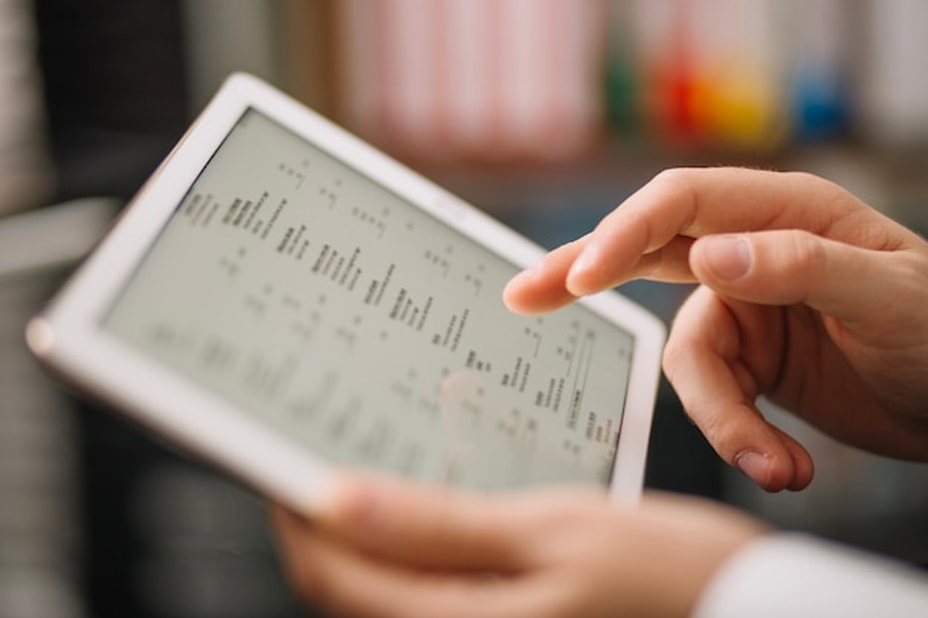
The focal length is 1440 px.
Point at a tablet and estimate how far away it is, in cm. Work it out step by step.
Pixel: (343, 323)
Opposite edges: (94, 252), (650, 412)
Span in pixels = √((650 − 94)² + (412 − 252)²) = 579 px
Real span ≈ 21.5 cm
Depth = focal length × real span ÷ span in pixels = 1440 × 21.5 ÷ 579 = 53.5 cm
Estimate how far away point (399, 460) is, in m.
0.487
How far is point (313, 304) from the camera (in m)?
0.526
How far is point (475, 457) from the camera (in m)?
0.508
